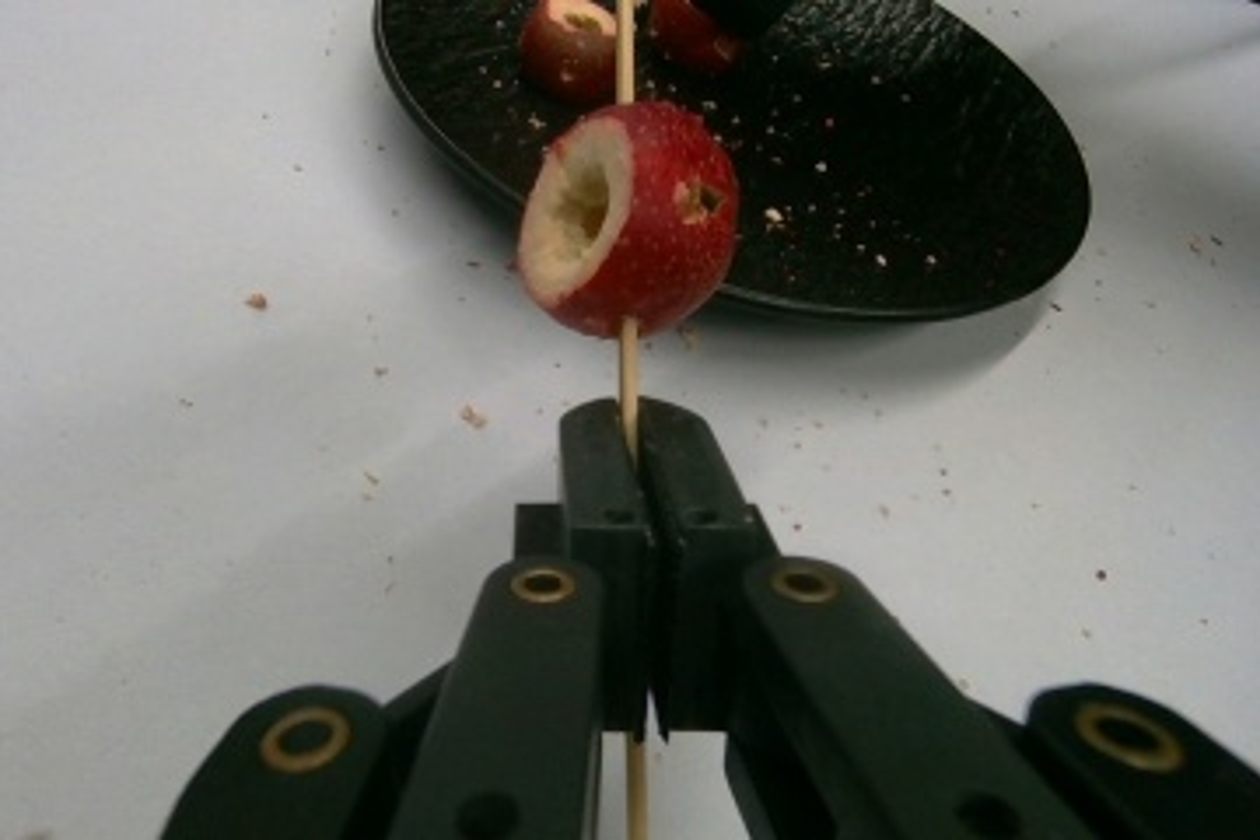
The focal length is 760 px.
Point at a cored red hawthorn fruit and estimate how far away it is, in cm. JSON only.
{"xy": [631, 218], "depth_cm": 8.5}
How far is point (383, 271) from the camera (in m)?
0.177
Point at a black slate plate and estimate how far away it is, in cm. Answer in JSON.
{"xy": [922, 194], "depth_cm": 21.5}
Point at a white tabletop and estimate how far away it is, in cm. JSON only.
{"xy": [68, 351], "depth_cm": 14.9}
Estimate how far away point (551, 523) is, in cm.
8.8
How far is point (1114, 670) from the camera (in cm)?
14.6
